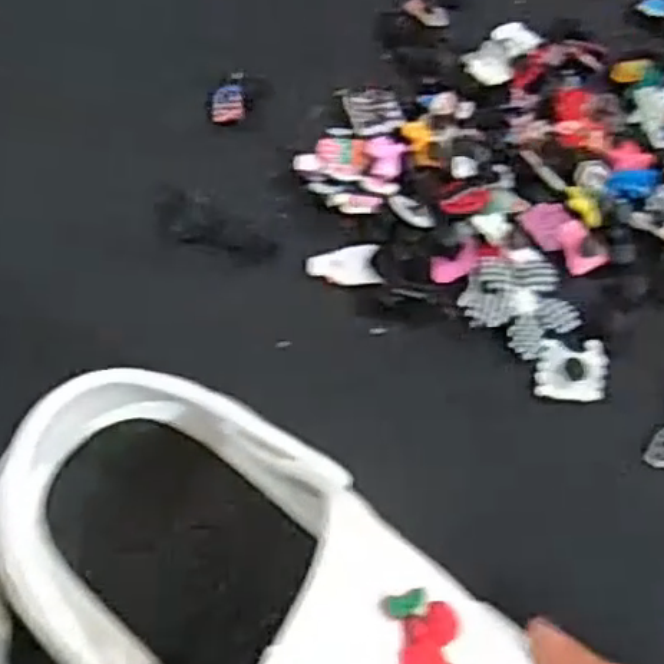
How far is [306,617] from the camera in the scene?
0.24m

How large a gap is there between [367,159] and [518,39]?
0.14m

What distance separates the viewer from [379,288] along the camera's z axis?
419mm

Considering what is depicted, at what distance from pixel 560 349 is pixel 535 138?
128mm

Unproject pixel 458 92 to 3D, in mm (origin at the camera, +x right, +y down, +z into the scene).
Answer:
(71, -134, 477)

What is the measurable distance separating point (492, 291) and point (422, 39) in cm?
19.1

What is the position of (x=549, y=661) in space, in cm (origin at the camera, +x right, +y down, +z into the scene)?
(6.8, 10.1, 27.5)

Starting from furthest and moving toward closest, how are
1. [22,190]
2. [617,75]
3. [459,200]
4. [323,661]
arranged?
1. [22,190]
2. [617,75]
3. [459,200]
4. [323,661]

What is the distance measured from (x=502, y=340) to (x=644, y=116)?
174 mm

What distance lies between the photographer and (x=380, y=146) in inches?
18.04

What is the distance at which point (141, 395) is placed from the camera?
0.970 feet

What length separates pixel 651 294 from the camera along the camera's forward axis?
1.352ft

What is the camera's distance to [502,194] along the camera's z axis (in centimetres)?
44.1

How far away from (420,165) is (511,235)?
6.3 centimetres

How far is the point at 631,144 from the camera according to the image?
464 millimetres

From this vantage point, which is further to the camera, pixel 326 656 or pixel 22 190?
pixel 22 190

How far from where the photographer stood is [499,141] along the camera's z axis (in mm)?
466

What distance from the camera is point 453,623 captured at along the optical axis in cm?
26.5

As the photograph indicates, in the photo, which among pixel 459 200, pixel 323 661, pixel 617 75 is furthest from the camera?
pixel 617 75

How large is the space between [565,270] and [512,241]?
0.03m

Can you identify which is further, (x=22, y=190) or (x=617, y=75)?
(x=22, y=190)

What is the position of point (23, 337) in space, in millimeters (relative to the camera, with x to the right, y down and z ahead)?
(-236, 3, 690)

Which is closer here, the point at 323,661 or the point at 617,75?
the point at 323,661
